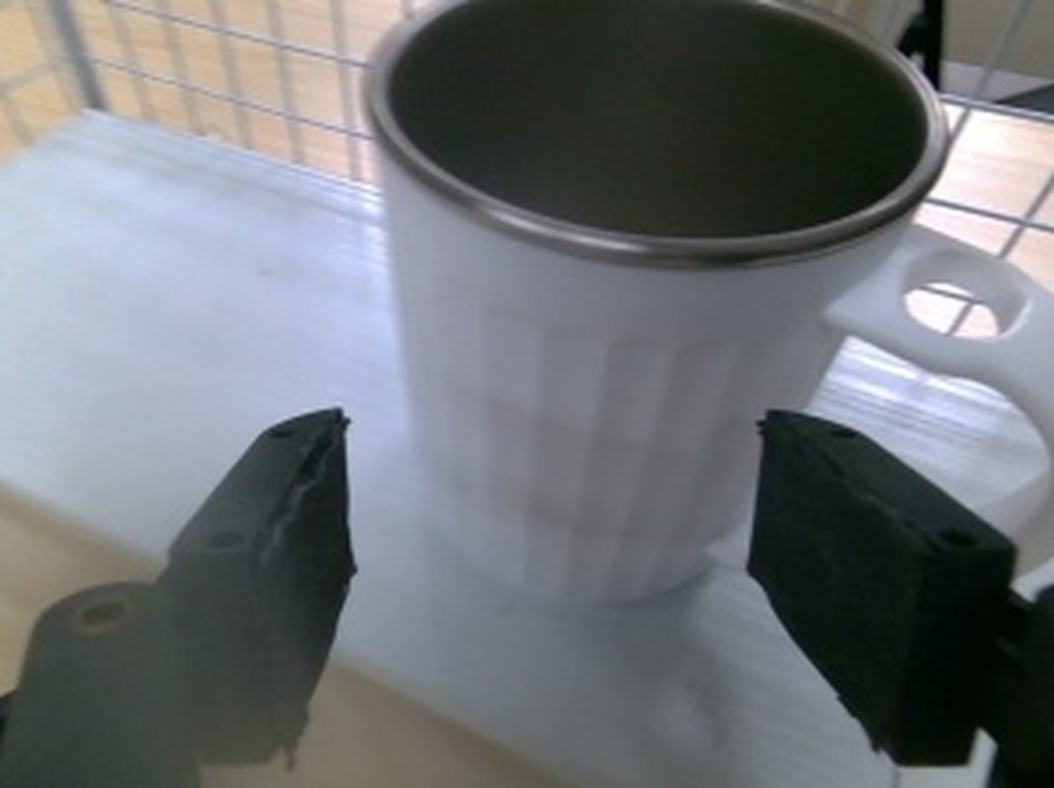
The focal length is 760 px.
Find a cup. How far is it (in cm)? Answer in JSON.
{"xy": [663, 159], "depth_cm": 15.5}
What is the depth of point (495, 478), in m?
0.143
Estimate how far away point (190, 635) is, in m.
0.069
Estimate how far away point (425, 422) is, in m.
0.149
